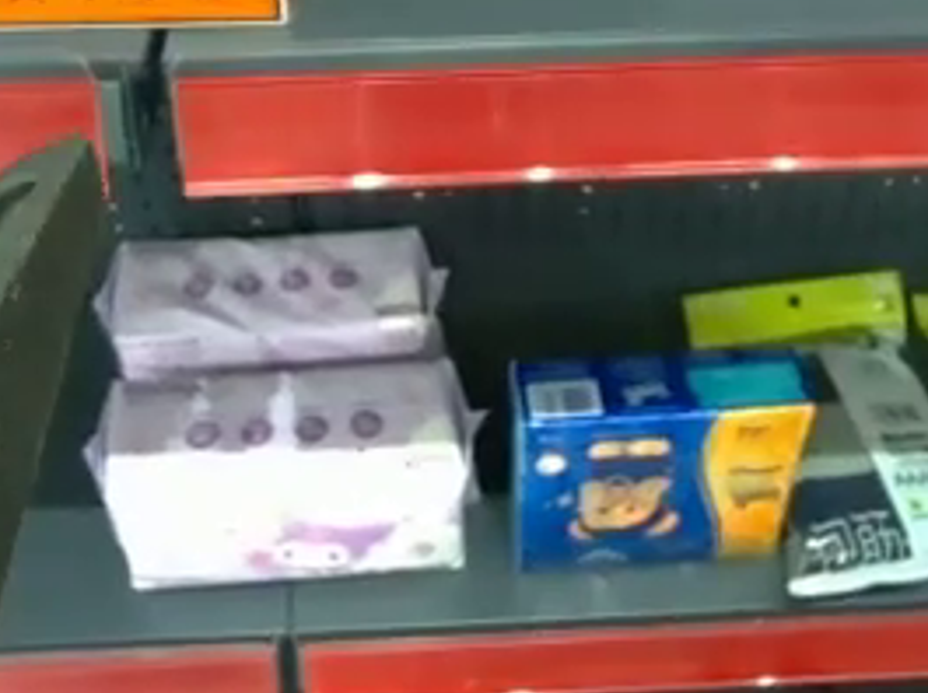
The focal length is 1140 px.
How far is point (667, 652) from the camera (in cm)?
68.6
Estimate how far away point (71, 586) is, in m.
0.729
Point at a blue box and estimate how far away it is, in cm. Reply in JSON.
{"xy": [656, 435], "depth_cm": 61.9}
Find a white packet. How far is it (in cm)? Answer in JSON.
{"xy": [891, 519], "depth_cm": 68.2}
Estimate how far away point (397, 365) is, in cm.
71.3
